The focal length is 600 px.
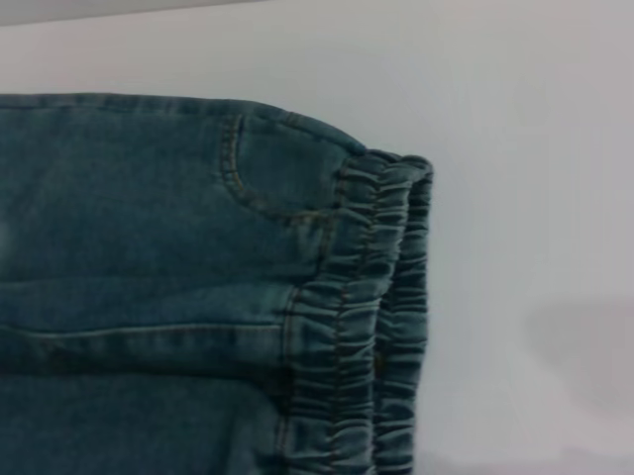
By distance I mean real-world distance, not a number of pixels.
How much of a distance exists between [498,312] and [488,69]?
0.552 feet

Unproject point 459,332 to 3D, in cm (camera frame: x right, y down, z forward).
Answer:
(7.0, 4.8, 31.1)

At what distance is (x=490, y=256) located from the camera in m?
0.328

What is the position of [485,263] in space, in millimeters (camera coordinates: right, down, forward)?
(88, 13, 327)

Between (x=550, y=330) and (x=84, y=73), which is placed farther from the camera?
(x=84, y=73)

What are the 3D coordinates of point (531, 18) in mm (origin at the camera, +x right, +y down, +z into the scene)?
(140, -149, 408)

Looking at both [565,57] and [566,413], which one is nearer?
[566,413]

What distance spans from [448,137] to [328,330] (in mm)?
154

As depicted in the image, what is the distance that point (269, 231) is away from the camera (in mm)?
345

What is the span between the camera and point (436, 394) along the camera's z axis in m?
0.298

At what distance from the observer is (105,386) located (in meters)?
0.306

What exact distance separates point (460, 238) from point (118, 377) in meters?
0.196

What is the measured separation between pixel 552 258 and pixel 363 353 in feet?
0.391

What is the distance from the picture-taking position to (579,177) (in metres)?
0.344

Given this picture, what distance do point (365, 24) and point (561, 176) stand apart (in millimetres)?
179

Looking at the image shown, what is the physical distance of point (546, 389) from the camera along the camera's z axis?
0.960 feet

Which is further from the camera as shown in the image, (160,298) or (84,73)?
(84,73)

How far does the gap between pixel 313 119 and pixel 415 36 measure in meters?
0.103

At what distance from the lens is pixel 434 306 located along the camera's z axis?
32.0 cm

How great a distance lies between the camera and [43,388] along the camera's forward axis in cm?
31.4

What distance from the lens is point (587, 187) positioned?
340 mm
